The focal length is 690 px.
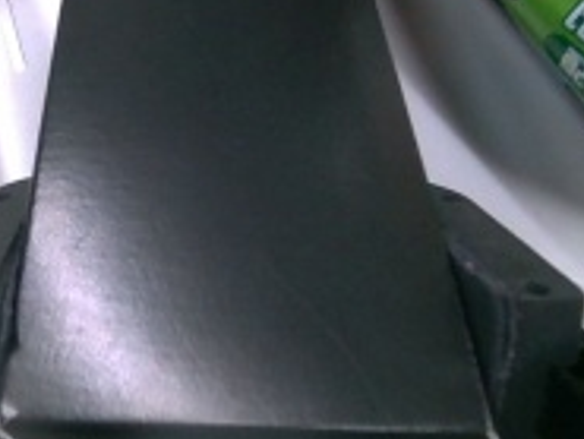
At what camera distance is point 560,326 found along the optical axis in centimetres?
7.7

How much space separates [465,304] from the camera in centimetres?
8.3

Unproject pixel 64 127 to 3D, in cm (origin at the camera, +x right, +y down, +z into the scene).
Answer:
(-2.9, -1.2, 8.4)

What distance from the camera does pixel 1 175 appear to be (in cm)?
16.4

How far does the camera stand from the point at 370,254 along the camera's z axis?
0.272 ft

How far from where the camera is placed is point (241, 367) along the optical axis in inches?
2.80

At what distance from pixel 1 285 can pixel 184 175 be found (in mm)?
25

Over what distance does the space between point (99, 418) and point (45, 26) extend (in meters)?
0.15

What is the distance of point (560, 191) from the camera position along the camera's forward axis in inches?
6.66

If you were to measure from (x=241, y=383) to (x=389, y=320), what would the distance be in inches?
0.71

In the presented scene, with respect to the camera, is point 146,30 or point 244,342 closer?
point 244,342

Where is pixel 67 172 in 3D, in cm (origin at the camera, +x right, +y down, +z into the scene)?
(-2.7, -0.6, 8.1)

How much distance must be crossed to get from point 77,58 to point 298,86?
0.03 meters

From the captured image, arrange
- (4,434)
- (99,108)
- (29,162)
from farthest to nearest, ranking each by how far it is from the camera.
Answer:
(29,162)
(99,108)
(4,434)

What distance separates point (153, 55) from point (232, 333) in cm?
4.3

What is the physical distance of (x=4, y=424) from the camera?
0.06 m

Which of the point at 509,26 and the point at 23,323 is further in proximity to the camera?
the point at 509,26

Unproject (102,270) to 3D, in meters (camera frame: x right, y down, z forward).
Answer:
(-0.021, 0.006, 0.074)

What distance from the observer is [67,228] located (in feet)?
0.25

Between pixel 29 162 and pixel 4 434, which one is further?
pixel 29 162

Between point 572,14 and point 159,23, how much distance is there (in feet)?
0.27

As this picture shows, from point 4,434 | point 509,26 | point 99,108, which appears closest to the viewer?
point 4,434

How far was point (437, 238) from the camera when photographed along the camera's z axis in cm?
8.6
